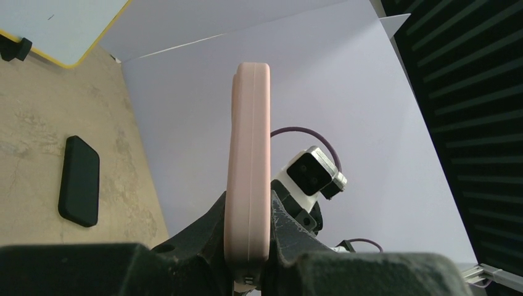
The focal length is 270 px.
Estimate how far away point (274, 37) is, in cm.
92.2
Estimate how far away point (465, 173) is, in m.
2.346
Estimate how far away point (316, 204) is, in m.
0.343
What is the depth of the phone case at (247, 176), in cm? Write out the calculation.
True size ~ 1.2 cm
Edge pixels: (227, 176), (270, 176)
Apparent size = 270 - 227 = 43 px
Depth = focal length * true size / apparent size = 270 * 1.2 / 43 = 7.5 cm
